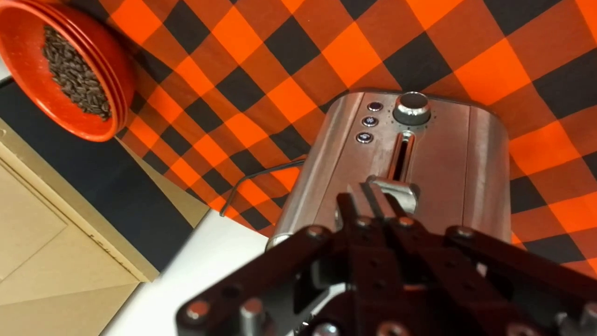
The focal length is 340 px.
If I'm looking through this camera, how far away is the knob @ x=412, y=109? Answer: Roughly 25.4 cm.
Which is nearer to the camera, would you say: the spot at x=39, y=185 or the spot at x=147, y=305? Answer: The spot at x=39, y=185 is the nearer one.
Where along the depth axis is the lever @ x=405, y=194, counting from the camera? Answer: Looks like 20.3 cm.
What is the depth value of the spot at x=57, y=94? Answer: It's about 43.9 cm away.
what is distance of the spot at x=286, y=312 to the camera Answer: About 11.1 cm.
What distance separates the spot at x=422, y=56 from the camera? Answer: It's about 27.8 cm away.
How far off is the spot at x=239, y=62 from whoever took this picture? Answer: The camera is 34.9 cm from the spot at x=239, y=62.
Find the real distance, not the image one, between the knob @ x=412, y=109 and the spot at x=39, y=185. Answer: About 79.8 cm.
